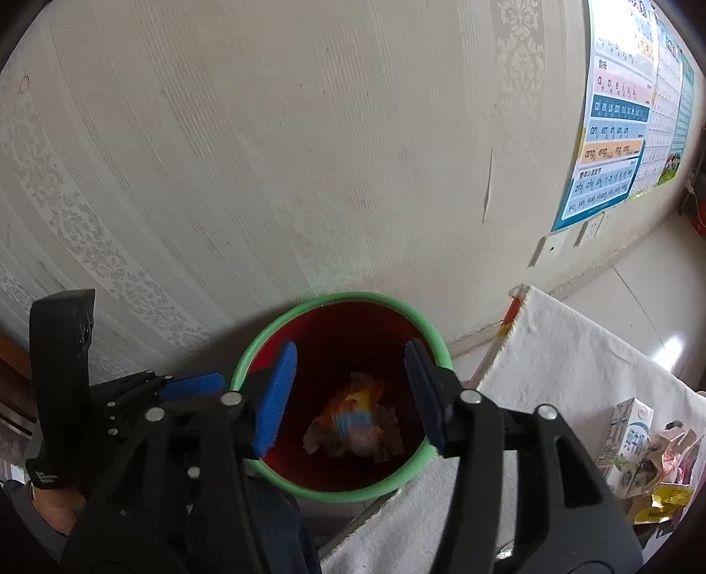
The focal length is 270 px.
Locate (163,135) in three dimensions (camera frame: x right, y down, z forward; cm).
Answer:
(-15.8, -11.9, 16.5)

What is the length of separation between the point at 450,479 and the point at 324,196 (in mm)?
312

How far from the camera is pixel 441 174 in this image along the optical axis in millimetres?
274

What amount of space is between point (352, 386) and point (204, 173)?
37.8 cm

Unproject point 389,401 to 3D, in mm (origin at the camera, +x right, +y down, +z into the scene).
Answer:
(65, 207, 415)

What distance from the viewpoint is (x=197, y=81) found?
143mm

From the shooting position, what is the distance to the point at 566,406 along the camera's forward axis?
205 mm

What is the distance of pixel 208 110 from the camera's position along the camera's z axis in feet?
0.543

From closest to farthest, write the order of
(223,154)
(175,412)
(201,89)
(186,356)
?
(175,412), (201,89), (223,154), (186,356)

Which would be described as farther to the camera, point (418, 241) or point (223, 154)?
point (418, 241)

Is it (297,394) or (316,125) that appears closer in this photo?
(316,125)

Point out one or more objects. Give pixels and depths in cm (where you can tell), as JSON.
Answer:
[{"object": "white cloth", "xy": [574, 353], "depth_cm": 23.7}, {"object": "milk carton", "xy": [627, 433]}, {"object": "colourful chart", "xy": [618, 133]}]

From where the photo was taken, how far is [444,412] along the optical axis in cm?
7.1

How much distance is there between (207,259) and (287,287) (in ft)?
0.366

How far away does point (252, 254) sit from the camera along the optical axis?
11.40 inches

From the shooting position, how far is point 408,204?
295mm

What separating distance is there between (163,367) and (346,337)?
36.7 cm

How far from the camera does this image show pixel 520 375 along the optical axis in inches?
9.63
